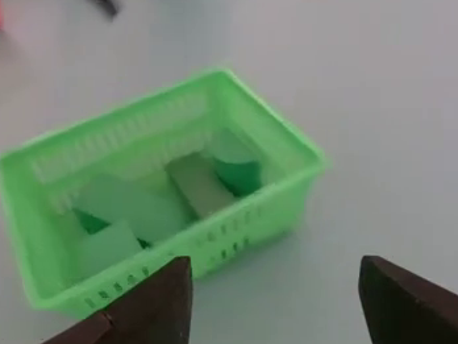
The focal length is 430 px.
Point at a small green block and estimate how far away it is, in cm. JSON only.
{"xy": [237, 164], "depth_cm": 24.6}
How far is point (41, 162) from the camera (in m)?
0.242
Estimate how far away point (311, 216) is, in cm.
25.9
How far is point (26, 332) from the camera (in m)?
0.225
